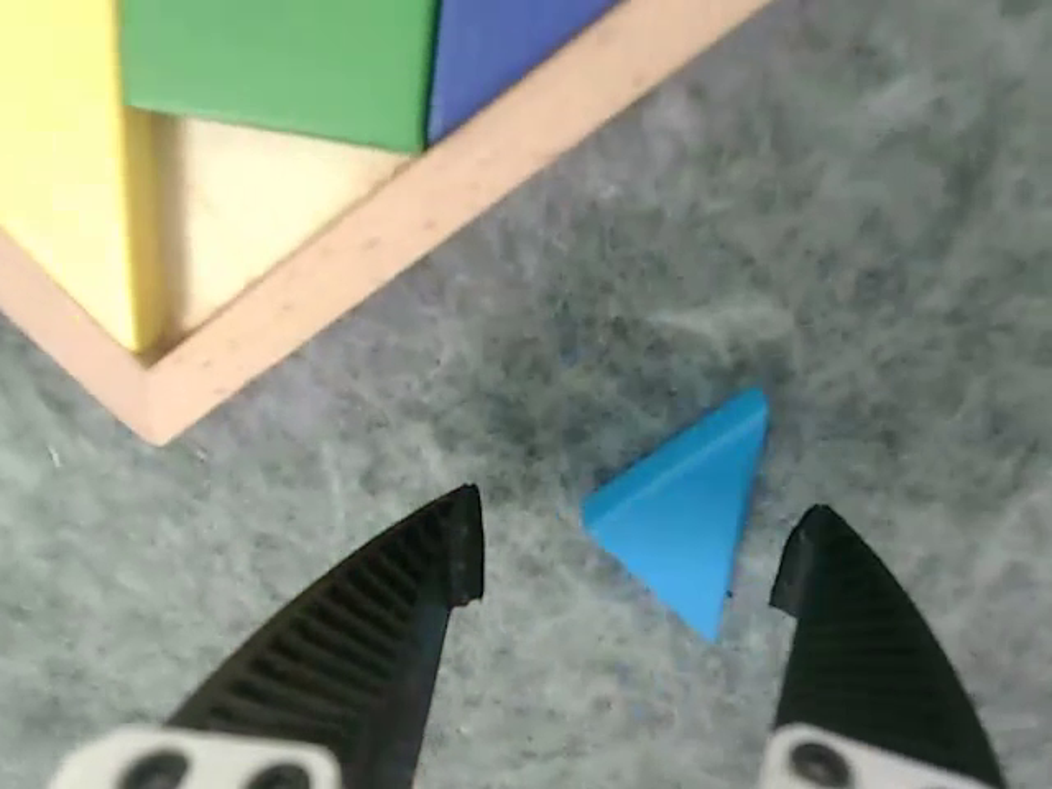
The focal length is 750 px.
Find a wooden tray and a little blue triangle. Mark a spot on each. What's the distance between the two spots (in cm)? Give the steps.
Wooden tray: pixel (413, 214), depth ≈ 10.4 cm
Little blue triangle: pixel (682, 520), depth ≈ 12.2 cm
Offset across the image ≈ 6.2 cm
Depth offset = 12.2 - 10.4 = 1.8 cm
Straight-line distance = sqrt(offset across the image^2 + depth offset^2) = sqrt(6.2^2 + 1.8^2) = 6.5 cm
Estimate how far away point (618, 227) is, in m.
0.108
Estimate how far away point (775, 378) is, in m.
0.120
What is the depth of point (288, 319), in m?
0.111
